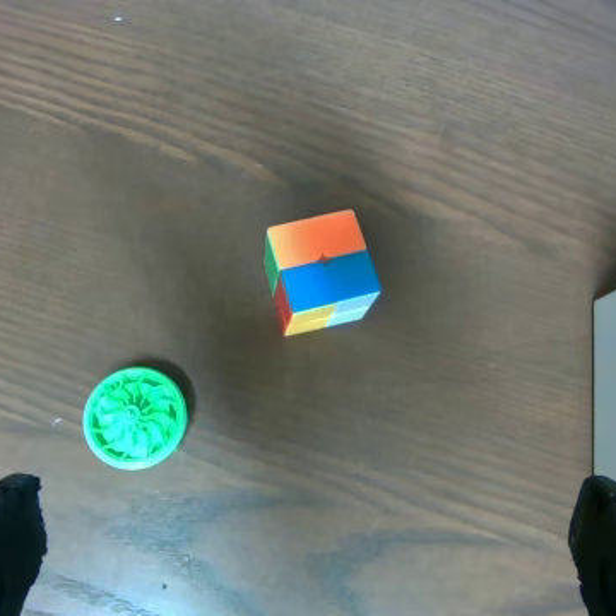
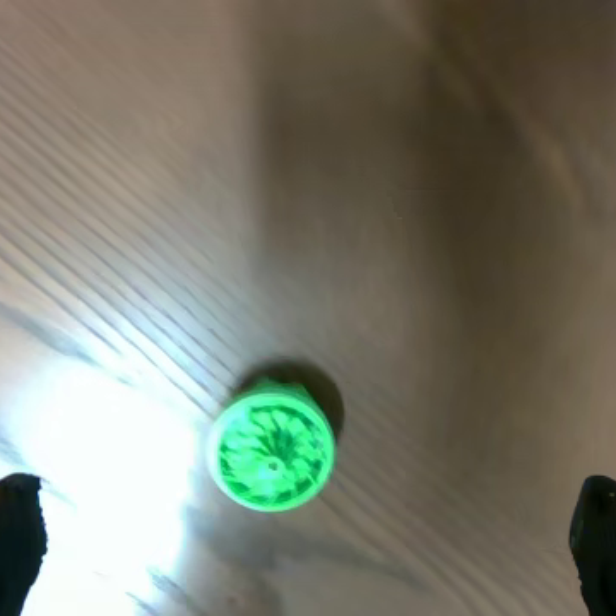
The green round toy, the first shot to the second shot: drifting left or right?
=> right
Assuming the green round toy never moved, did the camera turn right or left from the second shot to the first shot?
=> right
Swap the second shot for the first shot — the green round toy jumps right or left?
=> left
